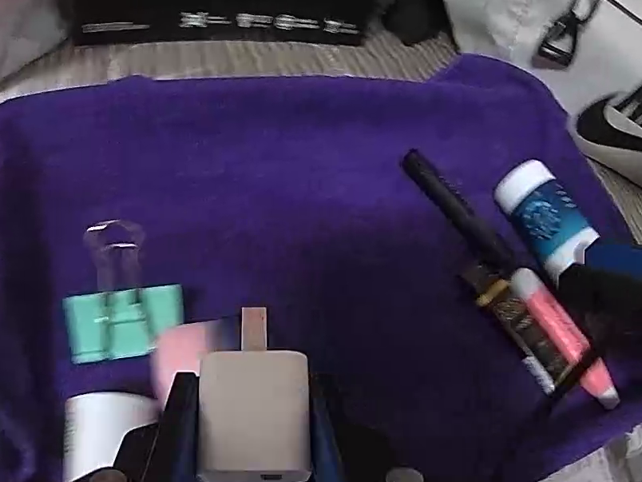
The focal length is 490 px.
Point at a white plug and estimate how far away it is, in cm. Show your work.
Position in the image: (253, 391)
Edges: (198, 398), (308, 396)
Apparent span = sqrt((308 - 198)^2 + (398 - 396)^2) = 110 px
Actual span ≈ 2.4 cm
Distance = focal length * actual span / apparent span = 490 * 2.4 / 110 = 10.7 cm
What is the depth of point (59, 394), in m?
0.170
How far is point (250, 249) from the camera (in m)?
0.218
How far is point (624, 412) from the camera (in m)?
0.163
